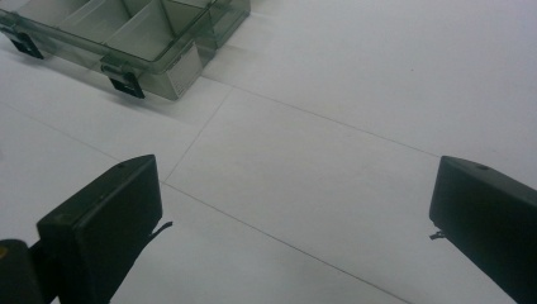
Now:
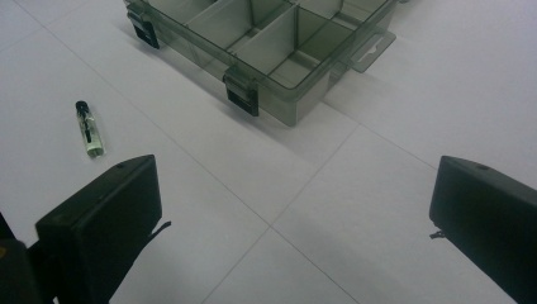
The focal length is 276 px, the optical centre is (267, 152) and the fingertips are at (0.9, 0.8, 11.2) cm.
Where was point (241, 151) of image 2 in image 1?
[132, 130]
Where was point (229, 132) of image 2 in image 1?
[120, 117]
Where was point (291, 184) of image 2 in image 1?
[179, 145]
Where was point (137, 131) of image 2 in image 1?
[29, 134]
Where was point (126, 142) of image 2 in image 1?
[18, 145]
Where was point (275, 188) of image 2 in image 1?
[165, 152]
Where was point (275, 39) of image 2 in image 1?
[147, 29]
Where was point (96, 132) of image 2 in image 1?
out of view
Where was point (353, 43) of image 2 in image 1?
[212, 21]
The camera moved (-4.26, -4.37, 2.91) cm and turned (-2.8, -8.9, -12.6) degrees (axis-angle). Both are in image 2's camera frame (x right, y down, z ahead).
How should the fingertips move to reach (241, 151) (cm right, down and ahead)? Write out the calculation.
Same point in image 1: (132, 130)
Lens distortion: small
With the camera's turn undone = (132, 130) rotated by (2.8, 8.9, 12.6) degrees = (190, 95)
Disparity in y = 95 - 151 = -56 px
Pixels from centre = 95 - 152 = -57 px
Depth = (focal length * move down - pixels from centre * move ahead) / disparity = (276 * (-4.37) - (-57) * 2.91) / (-56) = (-1206.12 - (-165.87)) / (-56) = -1040.25 / (-56) = 18.6 cm
Right of the camera = (x - centre x) * depth / focal length = (241 - 267) * 18.6 / 276 = -1.8 cm
Down from the camera = (y - centre y) * depth / focal length = (151 - 152) * 18.6 / 276 = -0.1 cm
From the fingertips = (right, down, depth) - fingertips = (-1.8, -0.1, 18.6) - (0.9, 0.8, 11.2) = (-2.7, -0.9, 7.4) cm
Is that point where the fingertips would close? no
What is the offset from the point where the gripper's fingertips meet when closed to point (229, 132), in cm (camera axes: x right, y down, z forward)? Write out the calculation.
Same point in image 1: (120, 117)
Lens distortion: small
With the camera's turn undone = (120, 117) rotated by (2.8, 8.9, 12.6) degrees = (181, 81)
Disparity in y = 81 - 132 = -51 px
Pixels from centre = 81 - 152 = -71 px
Depth = (focal length * move down - pixels from centre * move ahead) / disparity = (276 * (-4.37) - (-71) * 2.91) / (-51) = (-1206.12 - (-206.61)) / (-51) = -999.51 / (-51) = 19.6 cm
Right of the camera = (x - centre x) * depth / focal length = (229 - 267) * 19.6 / 276 = -2.7 cm
Down from the camera = (y - centre y) * depth / focal length = (132 - 152) * 19.6 / 276 = -1.4 cm
From the fingertips = (right, down, depth) - fingertips = (-2.7, -1.4, 19.6) - (0.9, 0.8, 11.2) = (-3.6, -2.2, 8.4) cm
Is that point where the fingertips would close? no
